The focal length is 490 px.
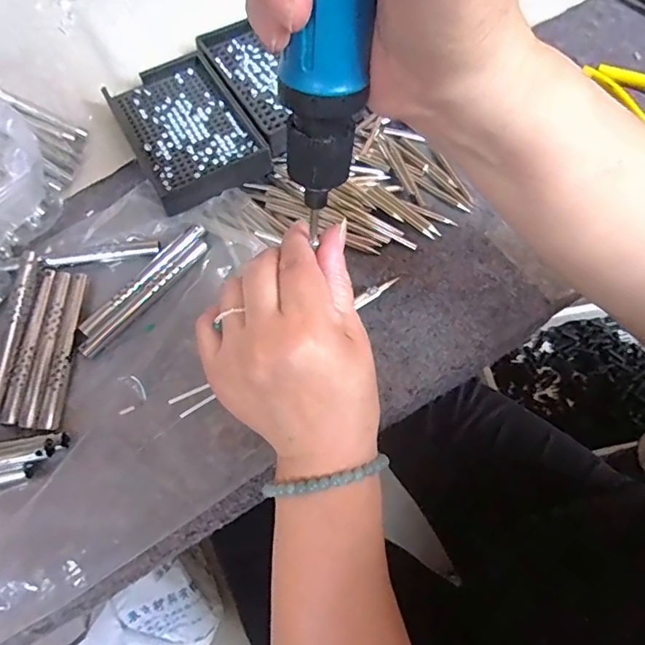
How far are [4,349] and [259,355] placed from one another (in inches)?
8.48

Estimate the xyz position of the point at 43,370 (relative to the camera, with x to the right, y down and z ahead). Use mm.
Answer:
(-181, 31, 316)

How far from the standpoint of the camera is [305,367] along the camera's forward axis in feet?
0.668

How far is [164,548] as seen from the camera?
28.0cm

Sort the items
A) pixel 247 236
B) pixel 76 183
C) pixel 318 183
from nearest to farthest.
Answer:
1. pixel 318 183
2. pixel 247 236
3. pixel 76 183

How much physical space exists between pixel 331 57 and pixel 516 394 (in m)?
0.853

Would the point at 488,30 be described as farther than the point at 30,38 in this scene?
No

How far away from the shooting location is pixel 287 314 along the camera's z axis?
0.209 metres

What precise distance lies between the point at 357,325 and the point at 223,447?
0.405 feet

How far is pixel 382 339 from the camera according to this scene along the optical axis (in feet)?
1.073

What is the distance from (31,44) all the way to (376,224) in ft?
1.255

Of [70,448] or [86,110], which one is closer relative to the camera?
[70,448]

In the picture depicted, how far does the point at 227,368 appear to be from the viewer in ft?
0.736

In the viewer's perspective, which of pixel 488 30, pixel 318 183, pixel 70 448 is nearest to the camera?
pixel 488 30

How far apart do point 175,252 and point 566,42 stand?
40.7 cm

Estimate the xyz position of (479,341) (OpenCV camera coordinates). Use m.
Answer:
(0.106, 0.013, 0.329)

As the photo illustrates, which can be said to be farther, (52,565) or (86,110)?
(86,110)

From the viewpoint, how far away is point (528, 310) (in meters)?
0.337

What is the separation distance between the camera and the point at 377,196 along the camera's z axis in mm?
367

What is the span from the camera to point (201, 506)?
0.287 meters

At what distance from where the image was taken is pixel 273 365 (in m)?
0.207

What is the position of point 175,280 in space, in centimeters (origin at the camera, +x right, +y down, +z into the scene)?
(-10.5, -3.0, 35.0)

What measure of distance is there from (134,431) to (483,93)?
10.37 inches
